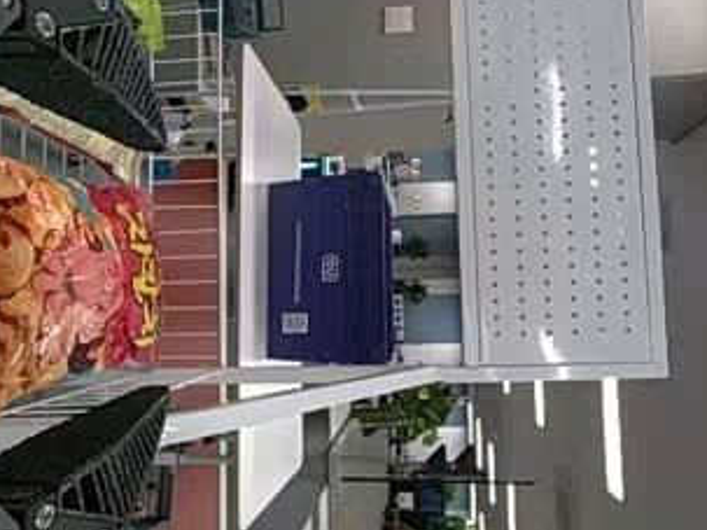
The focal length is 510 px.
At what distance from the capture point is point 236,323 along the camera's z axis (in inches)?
47.73

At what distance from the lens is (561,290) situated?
486 mm

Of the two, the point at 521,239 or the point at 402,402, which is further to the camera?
the point at 402,402

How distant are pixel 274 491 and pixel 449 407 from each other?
7151 mm

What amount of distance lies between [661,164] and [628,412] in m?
1.705

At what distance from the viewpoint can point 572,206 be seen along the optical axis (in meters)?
0.490

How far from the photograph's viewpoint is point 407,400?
8.111 metres

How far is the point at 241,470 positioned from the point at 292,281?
1.615 feet

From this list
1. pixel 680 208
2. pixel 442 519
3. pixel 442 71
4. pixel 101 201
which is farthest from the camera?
pixel 442 519

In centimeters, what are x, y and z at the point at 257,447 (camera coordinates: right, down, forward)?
(-23.1, 44.2, 122.9)

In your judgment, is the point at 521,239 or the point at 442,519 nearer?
the point at 521,239

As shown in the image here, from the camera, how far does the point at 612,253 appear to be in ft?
1.588

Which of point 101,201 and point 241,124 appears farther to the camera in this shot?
point 241,124

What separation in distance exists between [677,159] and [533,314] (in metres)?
2.861

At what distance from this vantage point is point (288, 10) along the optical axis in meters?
2.341

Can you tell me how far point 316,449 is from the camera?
18.215 feet

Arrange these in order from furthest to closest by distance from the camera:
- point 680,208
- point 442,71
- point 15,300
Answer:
point 680,208 → point 442,71 → point 15,300

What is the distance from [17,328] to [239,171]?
0.973 metres

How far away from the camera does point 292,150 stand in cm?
172.0

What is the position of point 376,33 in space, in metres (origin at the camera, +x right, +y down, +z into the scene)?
(0.106, -1.034, 2.262)

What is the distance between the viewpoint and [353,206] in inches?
53.80

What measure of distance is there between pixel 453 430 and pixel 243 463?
750.8 cm

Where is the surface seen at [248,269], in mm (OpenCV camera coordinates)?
(-260, 12, 1267)
